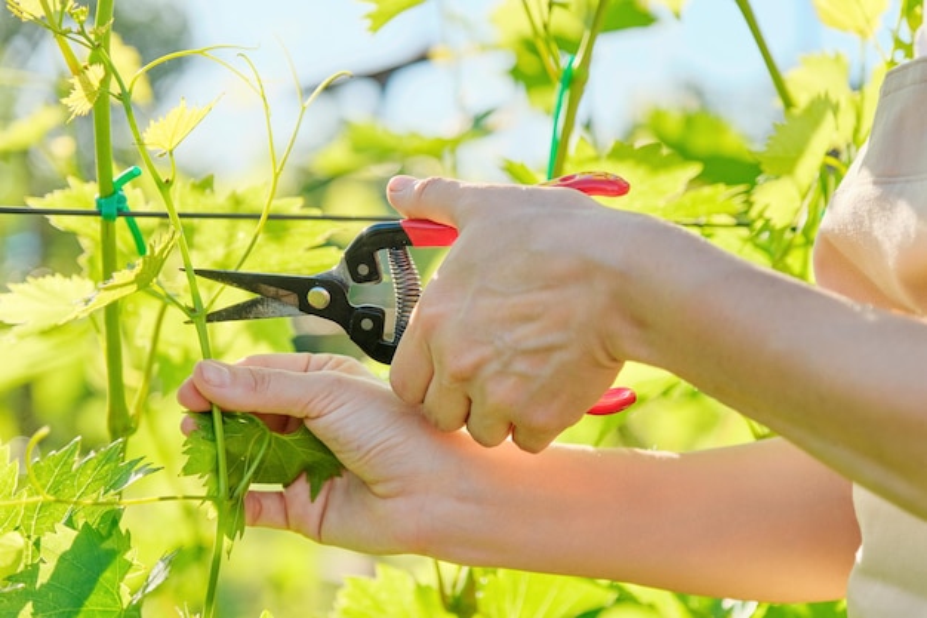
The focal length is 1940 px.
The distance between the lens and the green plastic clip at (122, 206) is 81 cm.
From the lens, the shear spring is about 82 cm away.
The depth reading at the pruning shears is 82 cm.
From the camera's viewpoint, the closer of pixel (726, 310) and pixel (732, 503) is pixel (726, 310).
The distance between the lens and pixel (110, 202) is 80 cm.
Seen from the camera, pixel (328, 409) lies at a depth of 80 cm.
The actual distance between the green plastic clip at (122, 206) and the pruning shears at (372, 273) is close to 11 cm.
